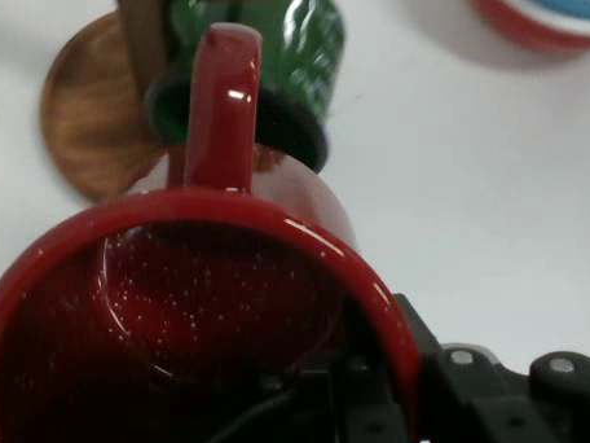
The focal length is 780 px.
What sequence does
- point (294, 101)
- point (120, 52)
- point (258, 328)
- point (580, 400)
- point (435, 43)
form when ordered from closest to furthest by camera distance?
point (580, 400) < point (258, 328) < point (294, 101) < point (120, 52) < point (435, 43)

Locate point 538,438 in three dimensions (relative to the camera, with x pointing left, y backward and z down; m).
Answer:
(-0.035, -0.115, 0.031)

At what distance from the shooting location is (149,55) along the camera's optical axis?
1.179ft

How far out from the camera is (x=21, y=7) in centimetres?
48.5

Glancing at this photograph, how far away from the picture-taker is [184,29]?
32.1 centimetres

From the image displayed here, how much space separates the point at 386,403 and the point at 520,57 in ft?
1.383

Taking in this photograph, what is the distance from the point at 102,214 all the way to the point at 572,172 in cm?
40.0

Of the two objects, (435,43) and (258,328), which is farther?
(435,43)

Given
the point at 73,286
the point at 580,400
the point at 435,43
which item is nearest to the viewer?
the point at 580,400

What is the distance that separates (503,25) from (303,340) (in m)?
0.320

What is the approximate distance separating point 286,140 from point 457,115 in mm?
179

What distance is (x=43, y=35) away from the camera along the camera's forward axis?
479 millimetres

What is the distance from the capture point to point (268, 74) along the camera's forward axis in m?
0.325

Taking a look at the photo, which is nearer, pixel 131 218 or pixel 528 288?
pixel 131 218

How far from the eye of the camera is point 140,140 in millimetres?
428

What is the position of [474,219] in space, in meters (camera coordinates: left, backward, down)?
(-0.106, -0.471, -0.001)

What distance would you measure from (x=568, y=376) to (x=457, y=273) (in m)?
0.317

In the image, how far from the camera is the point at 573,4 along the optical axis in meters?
0.429

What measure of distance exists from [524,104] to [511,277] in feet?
0.372

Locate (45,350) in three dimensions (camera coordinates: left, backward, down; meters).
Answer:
(0.060, -0.187, 0.031)

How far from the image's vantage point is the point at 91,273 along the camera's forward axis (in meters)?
0.211

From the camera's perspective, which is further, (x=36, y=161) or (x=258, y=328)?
(x=36, y=161)

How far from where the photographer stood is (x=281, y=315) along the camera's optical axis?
22.3 cm
